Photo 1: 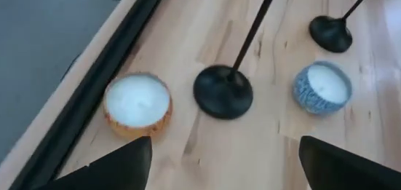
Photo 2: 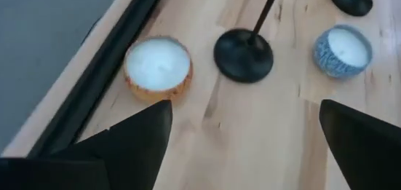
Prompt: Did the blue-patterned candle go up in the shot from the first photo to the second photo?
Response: yes

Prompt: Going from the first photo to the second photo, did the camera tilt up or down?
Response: down

